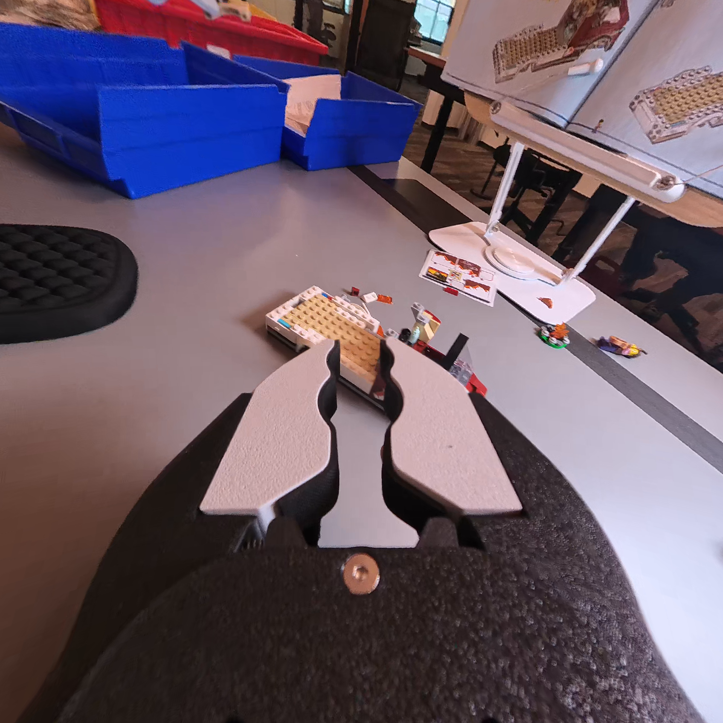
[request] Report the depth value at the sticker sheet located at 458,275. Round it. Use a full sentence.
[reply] The depth at the sticker sheet located at 458,275 is 0.40 meters.
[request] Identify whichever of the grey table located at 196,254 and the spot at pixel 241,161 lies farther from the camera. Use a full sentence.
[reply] Of the grey table located at 196,254 and the spot at pixel 241,161, the more distant from the viewpoint is the spot at pixel 241,161.
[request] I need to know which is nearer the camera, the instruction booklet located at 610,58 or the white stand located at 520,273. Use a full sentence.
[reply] Depth-wise, of the instruction booklet located at 610,58 and the white stand located at 520,273, the nearer is the instruction booklet.
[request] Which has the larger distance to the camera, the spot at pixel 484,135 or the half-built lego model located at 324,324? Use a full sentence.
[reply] Out of the spot at pixel 484,135 and the half-built lego model located at 324,324, the one further from the camera is the spot at pixel 484,135.
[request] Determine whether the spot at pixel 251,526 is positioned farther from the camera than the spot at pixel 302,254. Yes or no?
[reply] No
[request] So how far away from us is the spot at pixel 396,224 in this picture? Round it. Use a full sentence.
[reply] The distance from the camera to the spot at pixel 396,224 is 0.46 meters.
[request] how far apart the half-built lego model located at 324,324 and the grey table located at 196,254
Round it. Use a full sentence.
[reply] The half-built lego model located at 324,324 and the grey table located at 196,254 are 0.17 meters apart.
